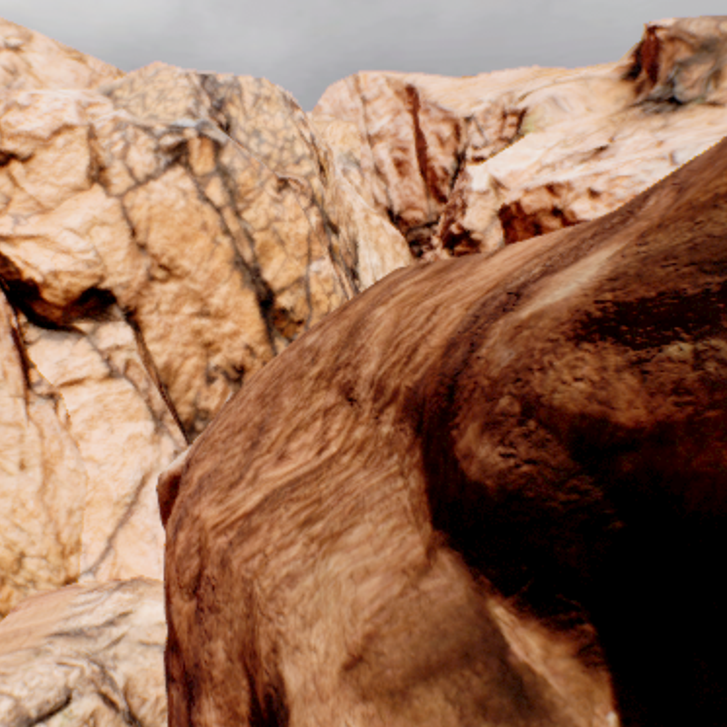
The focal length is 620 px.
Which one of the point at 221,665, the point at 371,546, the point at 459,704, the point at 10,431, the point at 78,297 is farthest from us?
the point at 78,297

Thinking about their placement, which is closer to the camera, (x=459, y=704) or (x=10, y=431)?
(x=459, y=704)

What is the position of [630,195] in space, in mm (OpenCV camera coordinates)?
(10019, -6413, 24403)

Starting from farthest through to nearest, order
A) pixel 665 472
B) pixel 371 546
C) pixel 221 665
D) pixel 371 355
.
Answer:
pixel 371 355, pixel 221 665, pixel 371 546, pixel 665 472

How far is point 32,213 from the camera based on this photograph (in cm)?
2324

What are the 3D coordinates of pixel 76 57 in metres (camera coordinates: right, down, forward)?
(-14.54, -15.53, 29.83)

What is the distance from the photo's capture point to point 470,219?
32.6 metres

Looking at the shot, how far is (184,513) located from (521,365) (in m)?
4.36

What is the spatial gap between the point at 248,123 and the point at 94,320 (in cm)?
1336

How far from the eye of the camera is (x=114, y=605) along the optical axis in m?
15.9

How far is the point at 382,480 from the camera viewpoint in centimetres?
479

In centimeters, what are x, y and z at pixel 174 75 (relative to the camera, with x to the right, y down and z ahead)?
(-924, -1406, 2909)

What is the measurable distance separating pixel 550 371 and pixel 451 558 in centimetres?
130

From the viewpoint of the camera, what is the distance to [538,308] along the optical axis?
12.2 ft

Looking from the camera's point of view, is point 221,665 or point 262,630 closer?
point 262,630

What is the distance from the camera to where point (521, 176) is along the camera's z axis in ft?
107

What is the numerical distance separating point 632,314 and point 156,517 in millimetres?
20819

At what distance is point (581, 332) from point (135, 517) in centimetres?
2049

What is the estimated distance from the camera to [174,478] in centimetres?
870

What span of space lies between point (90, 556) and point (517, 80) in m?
38.7

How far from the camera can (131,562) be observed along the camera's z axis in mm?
20041

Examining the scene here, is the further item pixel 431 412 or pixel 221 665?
pixel 221 665

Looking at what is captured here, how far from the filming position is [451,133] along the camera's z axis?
4099 cm
